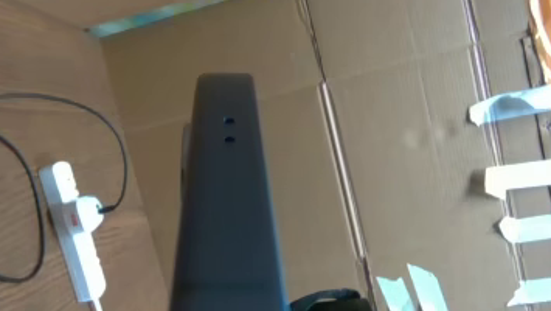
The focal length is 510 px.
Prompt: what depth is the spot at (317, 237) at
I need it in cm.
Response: About 109.7 cm.

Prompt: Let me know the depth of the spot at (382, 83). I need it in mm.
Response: It's about 1072 mm away.

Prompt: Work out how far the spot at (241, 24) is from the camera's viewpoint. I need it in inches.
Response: Estimated at 42.0 in.

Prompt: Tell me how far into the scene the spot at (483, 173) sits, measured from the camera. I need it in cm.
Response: Depth: 108.4 cm.

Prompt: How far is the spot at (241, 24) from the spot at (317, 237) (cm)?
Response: Just about 47.8 cm.

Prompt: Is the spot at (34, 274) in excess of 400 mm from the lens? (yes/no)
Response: Yes.

